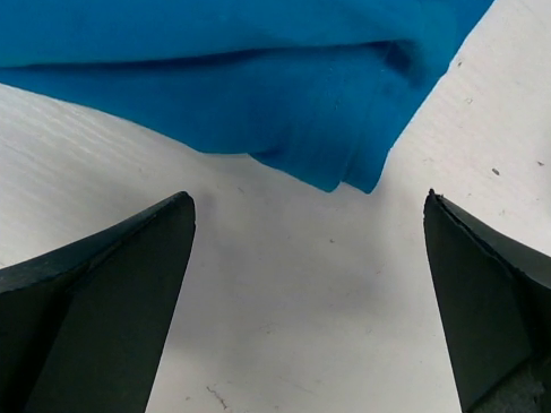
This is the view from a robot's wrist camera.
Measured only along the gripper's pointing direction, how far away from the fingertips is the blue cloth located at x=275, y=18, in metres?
0.056 metres.
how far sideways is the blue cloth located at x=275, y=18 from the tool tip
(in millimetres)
I'd say 13 millimetres to the left.
